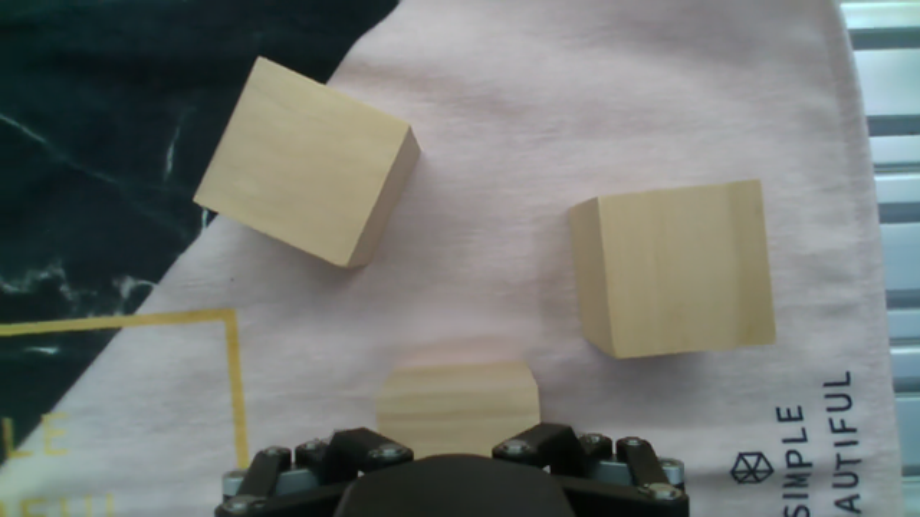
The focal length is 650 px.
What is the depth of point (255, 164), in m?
0.24
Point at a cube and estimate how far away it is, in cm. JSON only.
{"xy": [454, 408], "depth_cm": 23.9}
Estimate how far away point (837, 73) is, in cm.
28.0
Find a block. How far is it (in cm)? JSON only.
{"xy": [314, 158], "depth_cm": 23.6}
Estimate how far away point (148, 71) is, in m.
0.29
